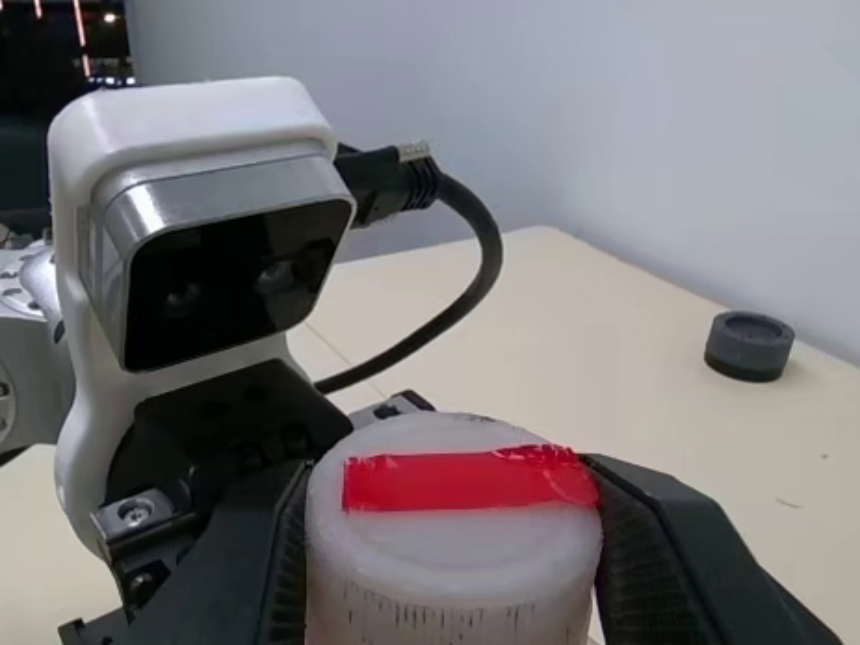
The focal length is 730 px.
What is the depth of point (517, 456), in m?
0.094
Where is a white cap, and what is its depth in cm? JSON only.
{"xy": [446, 616], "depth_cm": 7.9}
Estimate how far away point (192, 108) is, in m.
0.114
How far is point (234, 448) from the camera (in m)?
0.145
